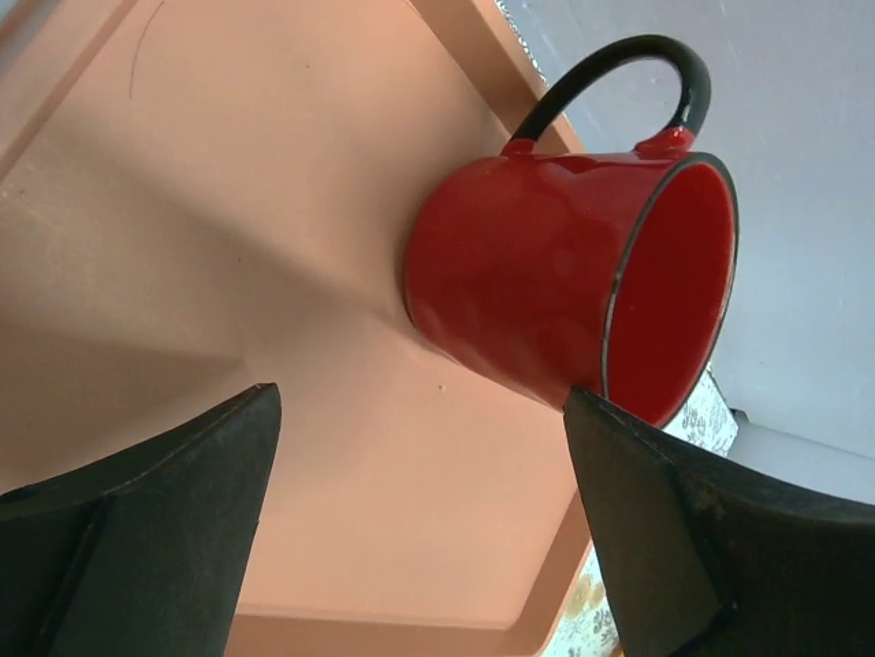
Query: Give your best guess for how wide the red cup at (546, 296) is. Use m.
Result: That'd be about 0.099 m.
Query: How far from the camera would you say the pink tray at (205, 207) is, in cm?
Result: It's roughly 14.9 cm from the lens.
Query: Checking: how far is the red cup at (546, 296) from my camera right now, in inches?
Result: 5.9 in from the camera.
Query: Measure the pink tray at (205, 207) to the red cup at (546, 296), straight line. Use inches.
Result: About 3.9 in, straight-line.
